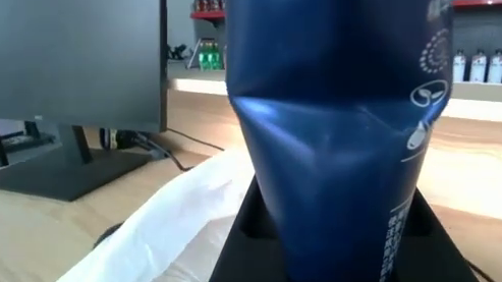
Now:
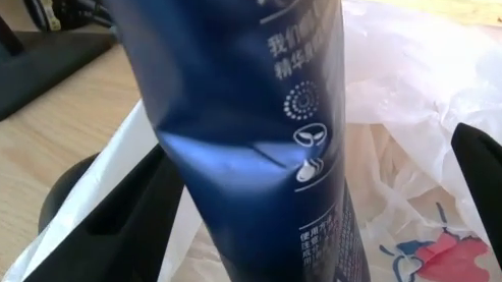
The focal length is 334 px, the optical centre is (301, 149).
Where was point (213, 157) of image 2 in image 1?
moved
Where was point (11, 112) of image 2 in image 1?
[78, 196]
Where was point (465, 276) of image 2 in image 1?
out of view
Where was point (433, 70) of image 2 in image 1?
hidden
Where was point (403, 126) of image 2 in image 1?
hidden
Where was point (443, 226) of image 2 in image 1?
hidden
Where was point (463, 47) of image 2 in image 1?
hidden
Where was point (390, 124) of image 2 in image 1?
hidden
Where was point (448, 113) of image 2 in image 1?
hidden
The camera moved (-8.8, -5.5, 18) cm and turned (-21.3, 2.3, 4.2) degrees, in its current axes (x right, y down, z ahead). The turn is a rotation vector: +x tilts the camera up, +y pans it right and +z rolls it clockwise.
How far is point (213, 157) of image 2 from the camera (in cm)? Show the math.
Same point in image 1: it moved, so can't triangulate
Depth ≈ 5.6 cm
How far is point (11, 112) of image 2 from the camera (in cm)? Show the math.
Same point in image 1: (78, 196)
Lens distortion: small
Without the rotation = (78, 196) rotated by (21.3, -2.3, -4.2) degrees = (56, 87)
Parallax in x = 56 - 11 = 45 px
Pixels from centre = 56 - 301 = -245 px
Depth = (focal length * move right - pixels from centre * move ahead) / parallax = (334 * (-8.8) - (-245) * 18) / 45 = (-2939.2 - (-4410)) / 45 = 1470.8 / 45 = 32.7 cm
